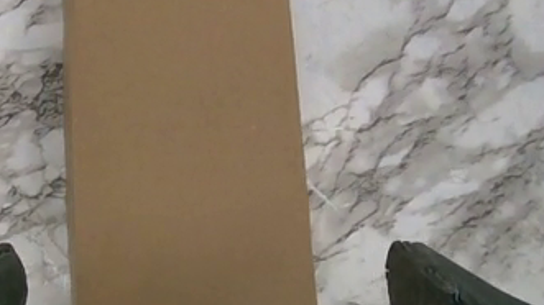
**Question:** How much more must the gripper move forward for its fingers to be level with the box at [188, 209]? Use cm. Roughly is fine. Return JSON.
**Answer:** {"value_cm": 7}

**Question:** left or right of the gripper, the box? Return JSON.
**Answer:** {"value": "left"}

